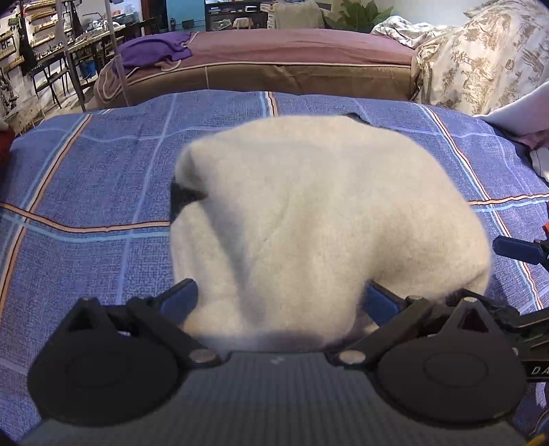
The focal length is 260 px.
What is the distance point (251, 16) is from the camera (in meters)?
3.289

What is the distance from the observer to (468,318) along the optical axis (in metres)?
0.079

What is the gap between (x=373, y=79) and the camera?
0.781 metres

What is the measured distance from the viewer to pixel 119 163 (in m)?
0.288

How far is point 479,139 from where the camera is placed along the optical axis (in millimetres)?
364

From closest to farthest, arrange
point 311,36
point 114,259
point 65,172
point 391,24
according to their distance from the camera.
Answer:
point 114,259 → point 65,172 → point 311,36 → point 391,24

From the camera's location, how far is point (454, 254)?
136mm

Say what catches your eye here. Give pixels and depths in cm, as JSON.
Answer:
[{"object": "blue checked bedcover", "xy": [103, 178], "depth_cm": 26.9}]

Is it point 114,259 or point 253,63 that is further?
point 253,63

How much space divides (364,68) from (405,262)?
86.3 centimetres

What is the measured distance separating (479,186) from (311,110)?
0.929 ft

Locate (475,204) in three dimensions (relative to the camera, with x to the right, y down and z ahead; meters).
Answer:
(0.256, -0.026, 0.263)

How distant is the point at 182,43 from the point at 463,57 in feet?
3.485

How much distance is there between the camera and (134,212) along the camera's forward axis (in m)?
0.247

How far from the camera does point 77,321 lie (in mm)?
69

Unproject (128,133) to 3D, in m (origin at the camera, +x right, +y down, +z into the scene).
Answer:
(-0.222, -0.134, 0.318)

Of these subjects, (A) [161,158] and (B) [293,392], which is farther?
(A) [161,158]

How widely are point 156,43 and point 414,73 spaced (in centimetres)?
95.7
